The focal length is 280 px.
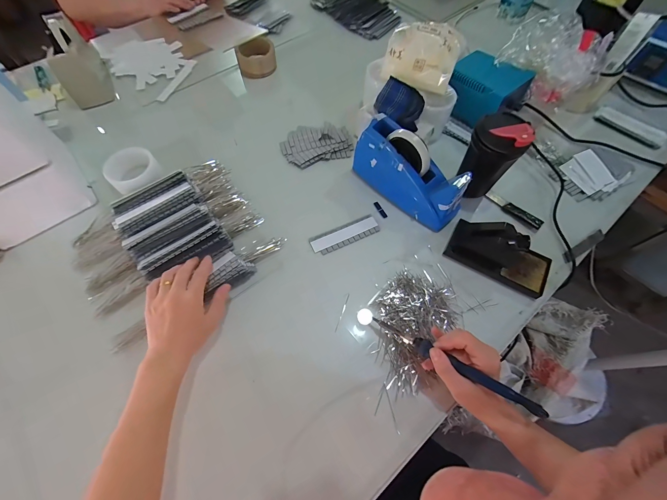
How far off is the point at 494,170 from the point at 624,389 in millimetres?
1192

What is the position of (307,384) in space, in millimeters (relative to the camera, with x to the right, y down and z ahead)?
(-39, 197, 417)

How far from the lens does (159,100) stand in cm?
67.9

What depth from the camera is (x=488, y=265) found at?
475 mm

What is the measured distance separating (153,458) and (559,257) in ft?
2.17

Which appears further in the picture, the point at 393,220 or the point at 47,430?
the point at 47,430

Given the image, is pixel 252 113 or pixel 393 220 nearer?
pixel 393 220

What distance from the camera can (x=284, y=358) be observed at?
16.99 inches

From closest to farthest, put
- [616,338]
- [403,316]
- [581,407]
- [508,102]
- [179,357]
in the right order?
[179,357] → [403,316] → [508,102] → [581,407] → [616,338]

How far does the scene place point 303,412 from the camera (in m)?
0.40

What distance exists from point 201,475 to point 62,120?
0.78m

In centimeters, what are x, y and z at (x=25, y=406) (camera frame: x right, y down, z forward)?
(-64.8, 32.9, 59.9)

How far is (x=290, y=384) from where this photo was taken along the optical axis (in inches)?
16.41

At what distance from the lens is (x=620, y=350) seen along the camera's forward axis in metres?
1.13

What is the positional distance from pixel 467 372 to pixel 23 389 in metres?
0.88

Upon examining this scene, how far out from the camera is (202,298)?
1.317 ft

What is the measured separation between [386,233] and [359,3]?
74.5 centimetres

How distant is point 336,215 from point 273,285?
0.18 m

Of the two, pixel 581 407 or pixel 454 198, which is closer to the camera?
pixel 454 198

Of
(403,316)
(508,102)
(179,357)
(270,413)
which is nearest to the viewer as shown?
(179,357)

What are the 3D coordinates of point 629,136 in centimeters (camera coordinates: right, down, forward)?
(66.1, -25.4, 63.6)

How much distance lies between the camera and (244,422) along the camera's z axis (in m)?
0.39

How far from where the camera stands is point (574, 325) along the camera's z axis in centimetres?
80.7
